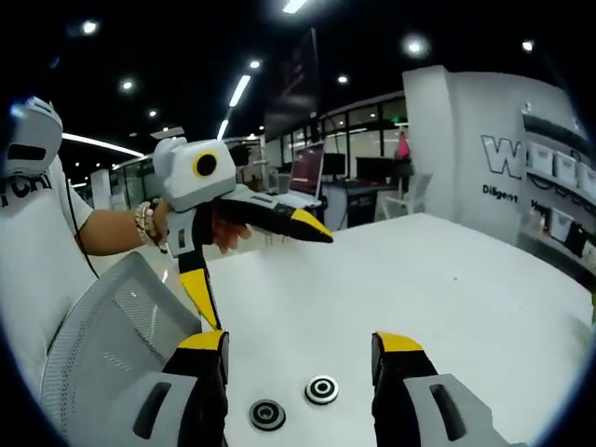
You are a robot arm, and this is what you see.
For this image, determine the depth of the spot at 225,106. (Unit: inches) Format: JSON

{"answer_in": 128.3}

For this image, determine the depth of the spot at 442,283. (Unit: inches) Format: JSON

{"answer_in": 15.8}

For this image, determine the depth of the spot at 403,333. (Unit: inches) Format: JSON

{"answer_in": 11.2}

